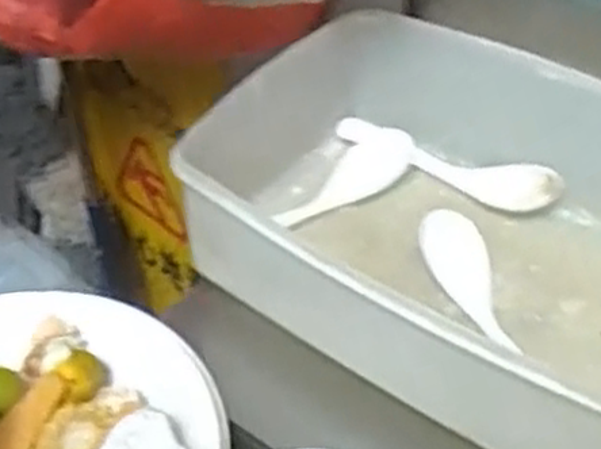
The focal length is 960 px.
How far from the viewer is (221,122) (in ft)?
2.041

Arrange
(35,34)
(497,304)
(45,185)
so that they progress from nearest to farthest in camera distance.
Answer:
(497,304), (35,34), (45,185)

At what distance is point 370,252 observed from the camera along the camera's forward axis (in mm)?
679

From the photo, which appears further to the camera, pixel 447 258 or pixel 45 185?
pixel 45 185

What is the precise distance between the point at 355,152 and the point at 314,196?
0.047m

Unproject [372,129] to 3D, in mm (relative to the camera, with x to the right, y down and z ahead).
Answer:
(53, -70, 719)

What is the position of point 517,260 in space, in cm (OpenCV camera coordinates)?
(14.6, 2.5, 66.4)

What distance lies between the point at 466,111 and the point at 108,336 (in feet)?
0.996

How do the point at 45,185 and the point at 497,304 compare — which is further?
the point at 45,185

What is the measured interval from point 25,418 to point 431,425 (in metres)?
0.233

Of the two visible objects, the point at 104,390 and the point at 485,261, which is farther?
the point at 485,261

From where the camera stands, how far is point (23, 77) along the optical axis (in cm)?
102.4

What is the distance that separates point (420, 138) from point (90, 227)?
20.88 inches

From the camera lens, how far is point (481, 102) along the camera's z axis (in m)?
0.691

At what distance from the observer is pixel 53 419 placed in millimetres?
505

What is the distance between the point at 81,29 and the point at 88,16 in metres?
0.016

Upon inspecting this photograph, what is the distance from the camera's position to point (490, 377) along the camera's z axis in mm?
503

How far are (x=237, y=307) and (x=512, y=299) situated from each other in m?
0.178

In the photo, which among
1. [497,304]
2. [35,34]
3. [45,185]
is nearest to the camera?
[497,304]

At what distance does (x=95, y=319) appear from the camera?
580 millimetres

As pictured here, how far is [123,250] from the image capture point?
1.156 metres

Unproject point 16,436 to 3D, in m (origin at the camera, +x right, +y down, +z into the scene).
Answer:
(-0.151, 0.113, 0.498)

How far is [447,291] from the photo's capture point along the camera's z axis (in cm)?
64.1
